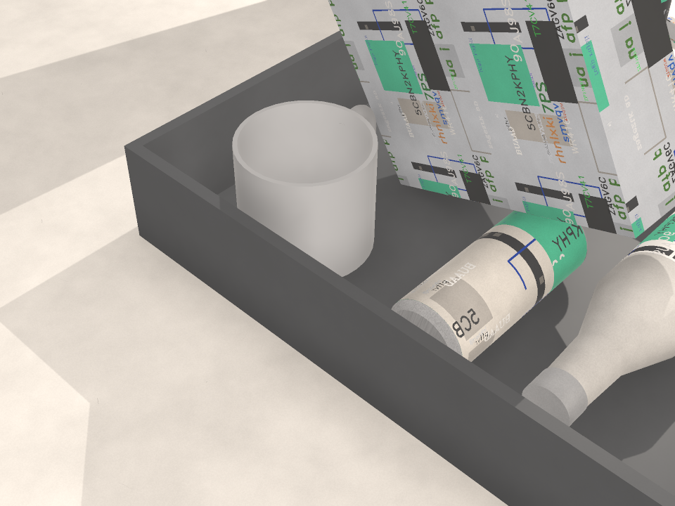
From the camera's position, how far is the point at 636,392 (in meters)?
0.575

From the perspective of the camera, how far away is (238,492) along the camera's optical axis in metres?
0.527

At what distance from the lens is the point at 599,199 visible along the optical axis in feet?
1.787

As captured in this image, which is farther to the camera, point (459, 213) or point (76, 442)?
point (459, 213)

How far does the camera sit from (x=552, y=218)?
0.590m

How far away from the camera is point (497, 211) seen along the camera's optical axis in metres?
0.694

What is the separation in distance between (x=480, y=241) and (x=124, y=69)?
381 mm

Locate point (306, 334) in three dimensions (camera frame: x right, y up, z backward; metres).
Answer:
(-0.018, -0.048, -0.583)

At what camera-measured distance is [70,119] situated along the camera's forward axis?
77.8 centimetres

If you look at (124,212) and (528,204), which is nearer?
(528,204)

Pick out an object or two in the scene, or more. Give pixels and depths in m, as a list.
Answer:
- mug (311, 157): 0.679 m

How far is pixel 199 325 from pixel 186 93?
258 mm

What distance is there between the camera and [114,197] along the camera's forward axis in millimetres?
707

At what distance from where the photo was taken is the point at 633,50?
0.510 m

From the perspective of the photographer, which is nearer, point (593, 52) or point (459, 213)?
point (593, 52)

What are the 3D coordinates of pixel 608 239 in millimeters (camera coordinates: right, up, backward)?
(182, 9, -672)

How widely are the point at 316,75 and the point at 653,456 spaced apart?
1.161ft

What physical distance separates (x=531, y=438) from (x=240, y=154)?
26.5 cm
